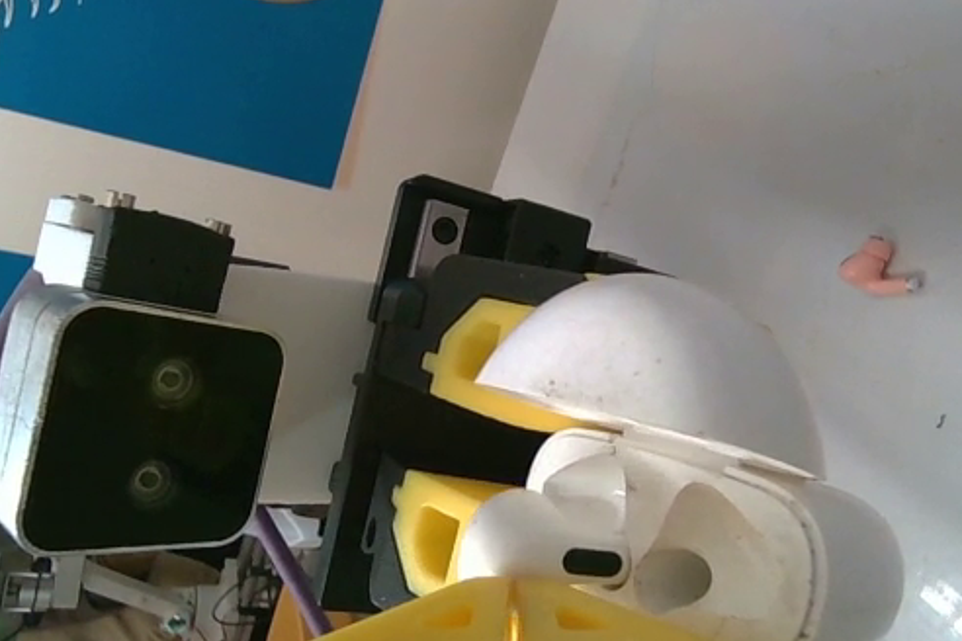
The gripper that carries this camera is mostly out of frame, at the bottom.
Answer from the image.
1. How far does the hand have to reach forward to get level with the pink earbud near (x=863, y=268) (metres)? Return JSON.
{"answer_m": 0.226}
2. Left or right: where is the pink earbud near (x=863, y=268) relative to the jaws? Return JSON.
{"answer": "right"}
